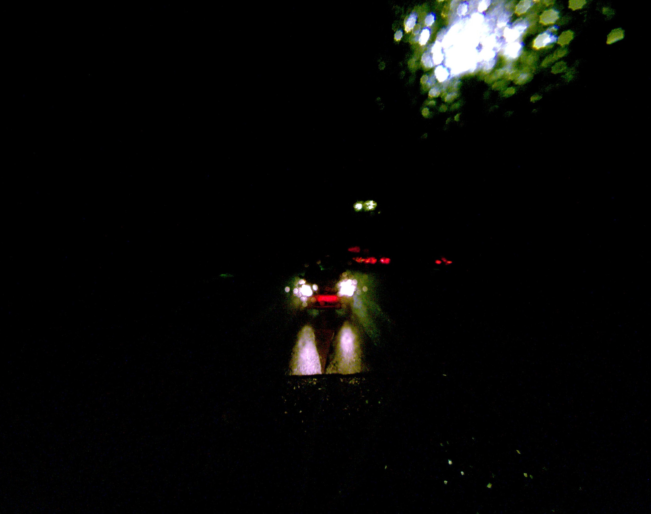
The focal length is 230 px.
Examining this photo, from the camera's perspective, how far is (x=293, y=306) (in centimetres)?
799

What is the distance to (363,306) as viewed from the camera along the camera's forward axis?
7.76 metres

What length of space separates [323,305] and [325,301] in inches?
6.5

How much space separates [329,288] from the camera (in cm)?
622

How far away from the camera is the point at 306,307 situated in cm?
629

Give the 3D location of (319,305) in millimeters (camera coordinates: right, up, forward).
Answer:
(-210, -1255, 6245)

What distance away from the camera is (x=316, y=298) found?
6.26m

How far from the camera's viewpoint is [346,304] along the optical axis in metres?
6.61

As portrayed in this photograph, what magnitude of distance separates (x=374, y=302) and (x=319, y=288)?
2864mm

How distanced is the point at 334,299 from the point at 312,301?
63 centimetres

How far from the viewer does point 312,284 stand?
6.68 metres

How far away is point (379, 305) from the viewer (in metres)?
7.73

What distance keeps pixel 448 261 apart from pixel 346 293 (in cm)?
2419

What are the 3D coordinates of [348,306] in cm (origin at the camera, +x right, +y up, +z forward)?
(62, -135, 656)

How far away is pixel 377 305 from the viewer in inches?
310

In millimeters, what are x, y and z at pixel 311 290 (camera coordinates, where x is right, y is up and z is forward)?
(-430, -868, 6438)
